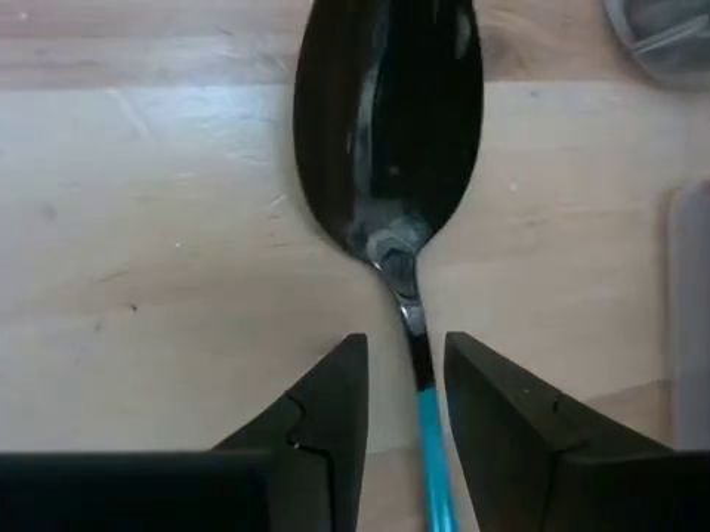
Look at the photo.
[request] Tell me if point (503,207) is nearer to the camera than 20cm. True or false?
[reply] true
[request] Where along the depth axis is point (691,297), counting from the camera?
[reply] 13.0cm
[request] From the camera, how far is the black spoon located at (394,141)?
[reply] 10.0cm
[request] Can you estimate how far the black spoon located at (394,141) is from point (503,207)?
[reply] 4.0cm
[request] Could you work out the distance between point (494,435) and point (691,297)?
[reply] 9.3cm
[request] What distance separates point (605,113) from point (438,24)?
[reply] 6.3cm
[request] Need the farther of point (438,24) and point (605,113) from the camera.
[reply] point (605,113)
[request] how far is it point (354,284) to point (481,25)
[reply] 7.1cm
